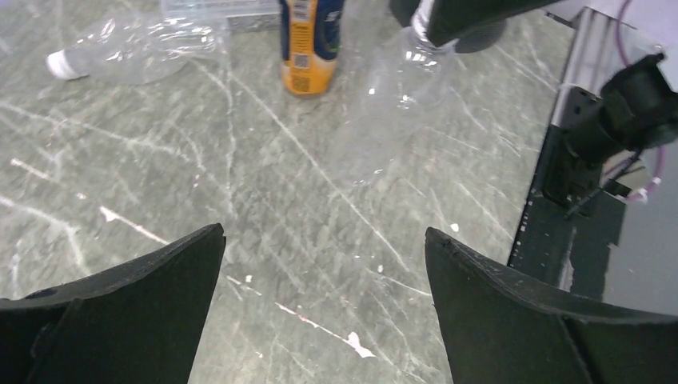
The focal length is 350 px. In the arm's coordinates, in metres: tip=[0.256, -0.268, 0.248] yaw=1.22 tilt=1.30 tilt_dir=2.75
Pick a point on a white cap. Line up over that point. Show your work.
White cap: at (62, 71)
Where the gripper would land: (305, 298)
Error right in the picture ≈ -0.291 m
Error up in the picture ≈ 0.240 m
Picture right, in the arm's axes = (cos(yaw), sin(yaw)) = (cos(1.22), sin(1.22)) = (0.344, 0.939)
Picture up, in the arm's axes = (-sin(yaw), cos(yaw)) = (-0.939, 0.344)
Move = error right × picture right + error up × picture up = -0.291 × (0.344, 0.939) + 0.240 × (-0.939, 0.344) = (-0.325, -0.191) m
Target = tip + move = (0.256, -0.268) + (-0.325, -0.191) = (-0.069, -0.459) m
Length of the move = √((-0.325)² + (-0.191)²) = 0.377 m
Lined up before the move (within 0.02 m)? 0.377 ≥ 0.02, so no
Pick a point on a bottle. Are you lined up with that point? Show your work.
Bottle: at (312, 16)
Where the gripper would land: (305, 298)
Error right in the picture ≈ -0.010 m, ignoring height (the point only appears right of the landing spot because of the viewpoint)
Error up in the picture ≈ 0.246 m
Picture right, in the arm's axes = (cos(yaw), sin(yaw)) = (cos(1.22), sin(1.22)) = (0.344, 0.939)
Picture up, in the arm's axes = (-sin(yaw), cos(yaw)) = (-0.939, 0.344)
Move = error right × picture right + error up × picture up = -0.010 × (0.344, 0.939) + 0.246 × (-0.939, 0.344) = (-0.234, 0.075) m
Target = tip + move = (0.256, -0.268) + (-0.234, 0.075) = (0.022, -0.193) m
Length of the move = √((-0.234)² + 0.075²) = 0.246 m
Lined up (within 0.02 m)? 0.246 ≥ 0.02, so no
